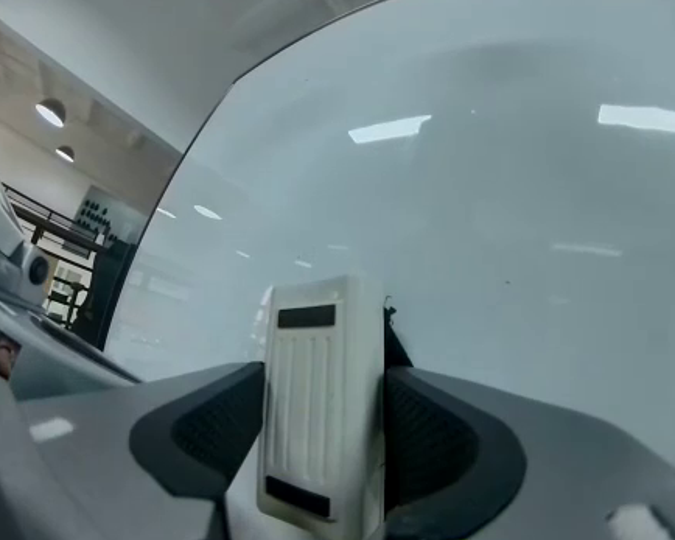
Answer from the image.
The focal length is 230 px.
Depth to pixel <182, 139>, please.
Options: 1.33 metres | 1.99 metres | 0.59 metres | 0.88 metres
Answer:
1.99 metres
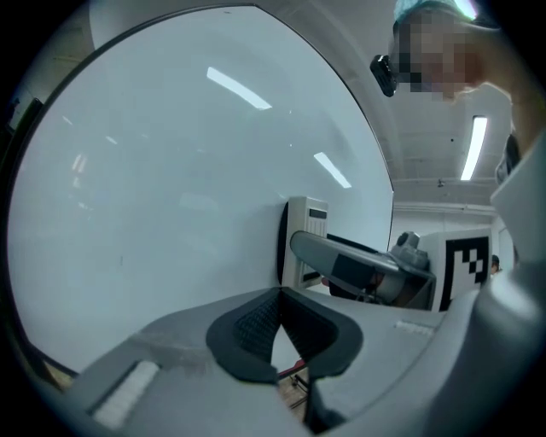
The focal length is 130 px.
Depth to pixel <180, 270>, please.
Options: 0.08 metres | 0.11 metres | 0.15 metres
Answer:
0.11 metres
